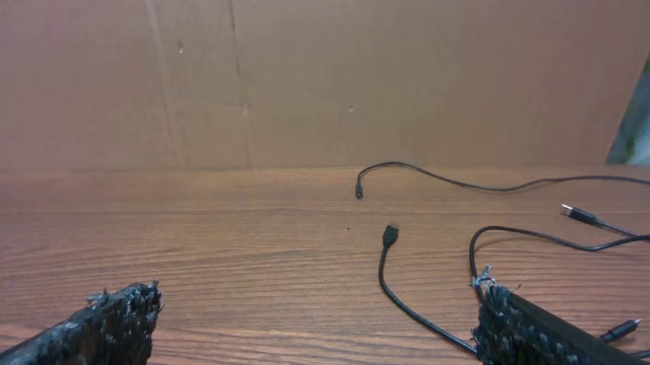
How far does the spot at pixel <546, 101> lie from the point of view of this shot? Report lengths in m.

I'd estimate 0.576 m.

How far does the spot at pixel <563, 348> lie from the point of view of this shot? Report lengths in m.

I'd estimate 0.065 m.

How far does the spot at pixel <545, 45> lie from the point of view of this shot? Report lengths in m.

I'd estimate 0.538 m.

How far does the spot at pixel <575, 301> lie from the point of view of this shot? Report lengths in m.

I'd estimate 0.319 m.

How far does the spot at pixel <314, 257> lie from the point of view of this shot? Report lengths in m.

I'd estimate 0.396 m.

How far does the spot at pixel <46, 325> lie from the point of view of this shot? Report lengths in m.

I'd estimate 0.316 m.

